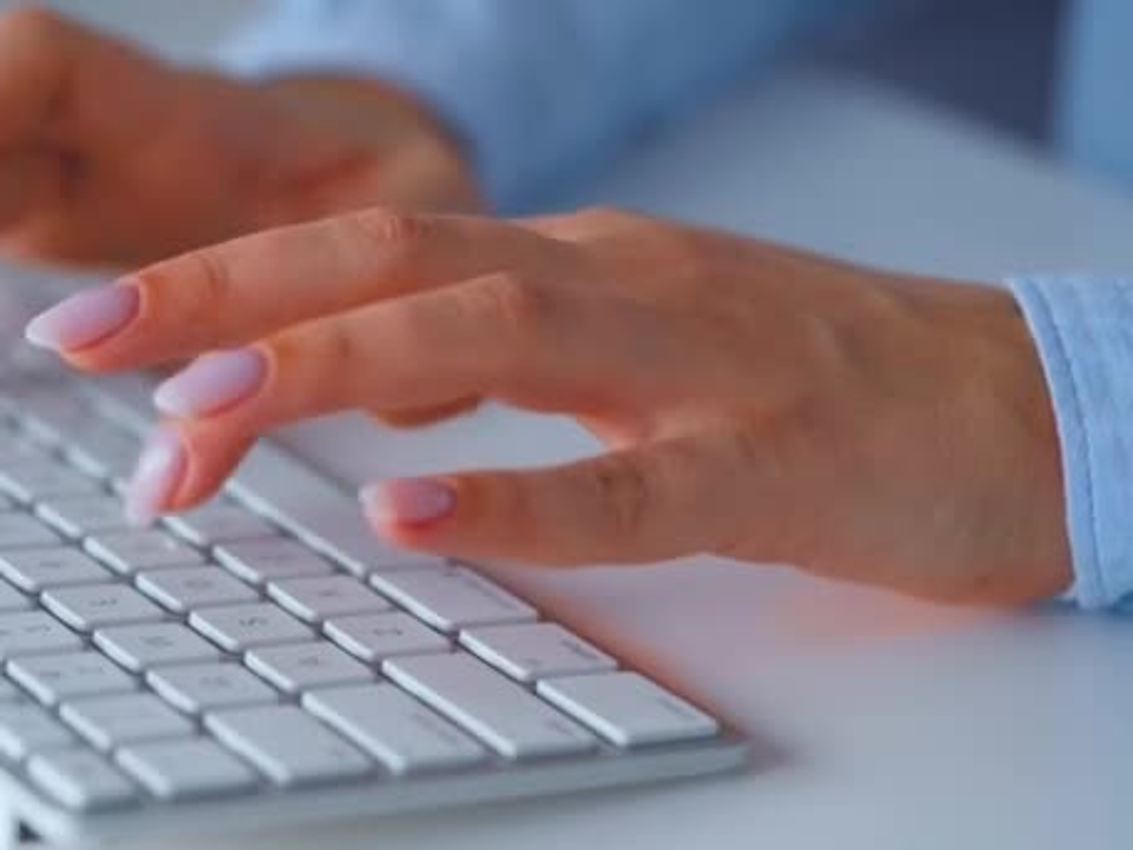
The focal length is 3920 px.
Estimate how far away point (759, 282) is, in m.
0.68
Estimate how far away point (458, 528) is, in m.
0.61
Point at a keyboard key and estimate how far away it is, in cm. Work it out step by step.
Location: (490, 707)
Opposite edges: (388, 662), (590, 749)
Apparent span = √((590 − 388)² + (749 − 662)²) = 220 px
Physical span ≈ 3.3 cm
Depth = focal length × physical span / apparent span = 3920 × 3.3 / 220 = 58.8 cm
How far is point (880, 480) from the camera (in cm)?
65.4
